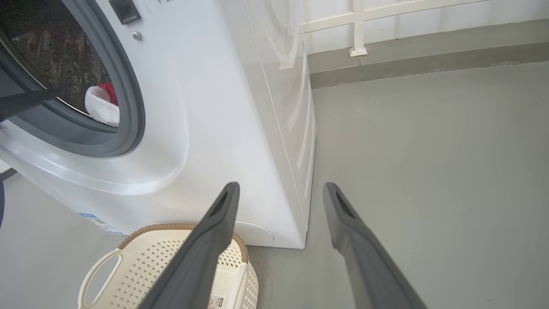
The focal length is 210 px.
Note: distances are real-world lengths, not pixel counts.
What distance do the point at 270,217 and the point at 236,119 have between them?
19.8 cm

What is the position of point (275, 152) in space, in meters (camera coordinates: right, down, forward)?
(0.002, -0.001, 0.257)

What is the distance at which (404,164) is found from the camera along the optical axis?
1.744ft

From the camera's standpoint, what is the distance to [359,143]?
62.7 centimetres

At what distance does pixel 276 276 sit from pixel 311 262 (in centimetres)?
7.5

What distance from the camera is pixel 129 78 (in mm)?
227

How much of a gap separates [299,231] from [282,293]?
0.430 feet

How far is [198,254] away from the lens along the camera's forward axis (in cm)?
6.7

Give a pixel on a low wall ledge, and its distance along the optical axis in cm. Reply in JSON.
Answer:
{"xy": [386, 64], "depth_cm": 81.8}

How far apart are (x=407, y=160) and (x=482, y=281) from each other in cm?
28.6

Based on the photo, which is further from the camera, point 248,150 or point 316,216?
point 316,216

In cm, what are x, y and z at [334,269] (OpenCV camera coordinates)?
(11.6, 22.2, 39.7)

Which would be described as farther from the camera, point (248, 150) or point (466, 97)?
point (466, 97)

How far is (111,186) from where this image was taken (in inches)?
15.55

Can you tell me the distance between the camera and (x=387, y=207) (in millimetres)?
461

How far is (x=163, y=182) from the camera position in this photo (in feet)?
1.135

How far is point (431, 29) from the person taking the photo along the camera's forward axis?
0.916 meters

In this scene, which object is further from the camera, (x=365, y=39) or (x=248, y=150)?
(x=365, y=39)
